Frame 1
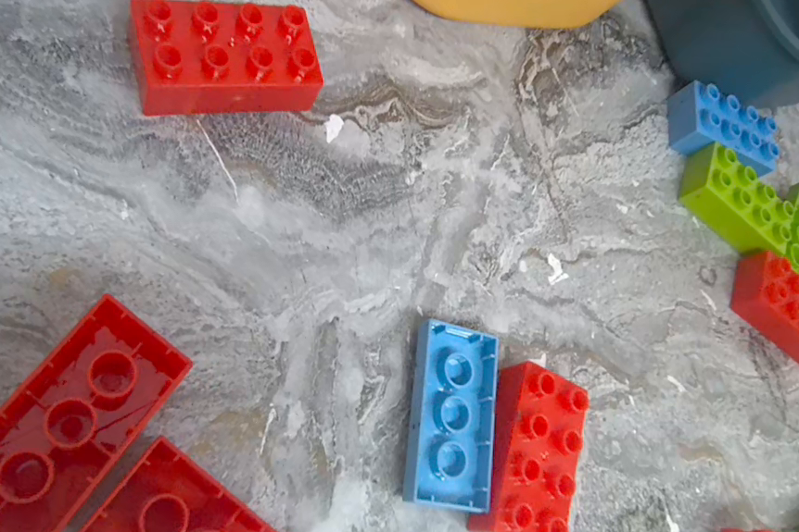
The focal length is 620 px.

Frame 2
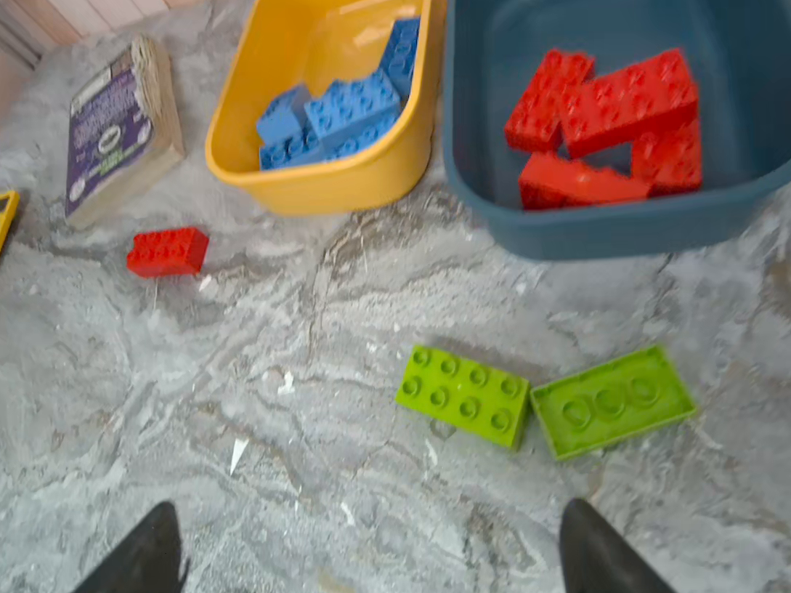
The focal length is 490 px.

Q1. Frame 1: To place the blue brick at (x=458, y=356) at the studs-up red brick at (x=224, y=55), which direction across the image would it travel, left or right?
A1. left

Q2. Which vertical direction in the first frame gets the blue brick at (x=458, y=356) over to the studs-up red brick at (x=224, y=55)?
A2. up

